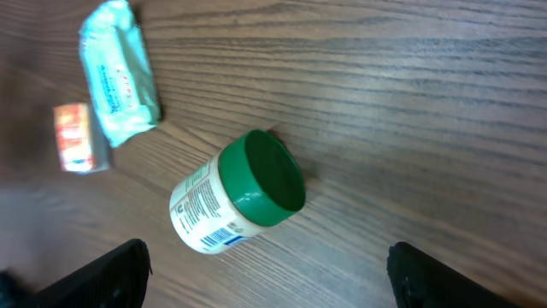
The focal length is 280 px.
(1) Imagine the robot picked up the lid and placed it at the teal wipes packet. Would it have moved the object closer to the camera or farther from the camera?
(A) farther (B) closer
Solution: A
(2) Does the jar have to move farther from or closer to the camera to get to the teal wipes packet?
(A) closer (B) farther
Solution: B
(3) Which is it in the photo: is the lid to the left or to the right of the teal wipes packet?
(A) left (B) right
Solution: B
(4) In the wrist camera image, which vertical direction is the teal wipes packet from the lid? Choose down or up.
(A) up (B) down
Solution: A
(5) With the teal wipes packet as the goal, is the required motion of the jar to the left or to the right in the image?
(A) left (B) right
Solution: A
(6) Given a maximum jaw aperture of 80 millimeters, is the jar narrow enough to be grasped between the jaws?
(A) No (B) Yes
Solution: B
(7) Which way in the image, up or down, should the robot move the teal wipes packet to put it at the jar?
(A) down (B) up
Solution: A
